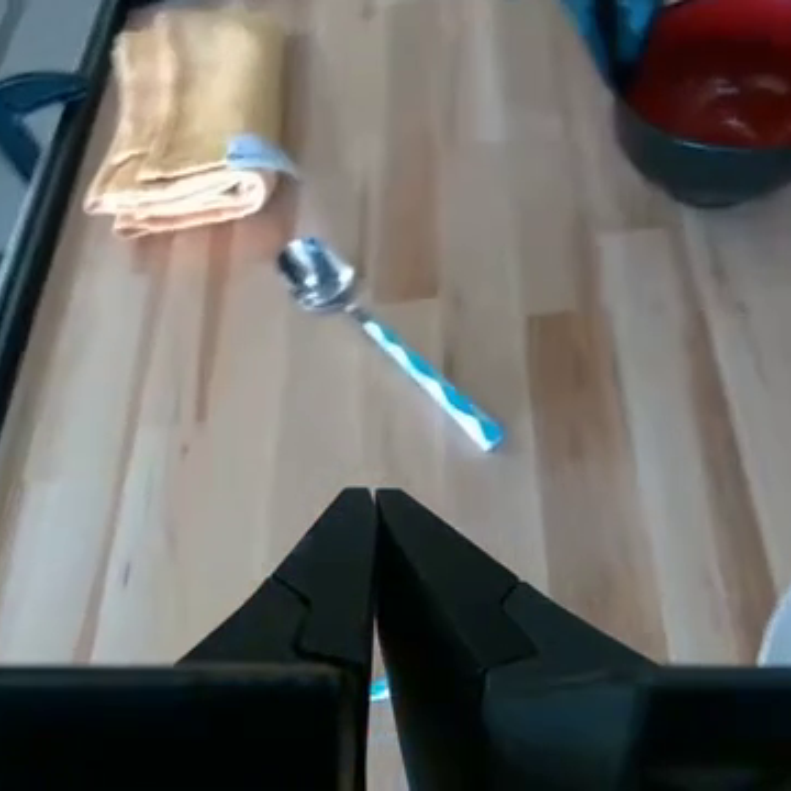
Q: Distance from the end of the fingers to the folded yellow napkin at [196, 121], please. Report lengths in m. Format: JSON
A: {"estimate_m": 0.450}
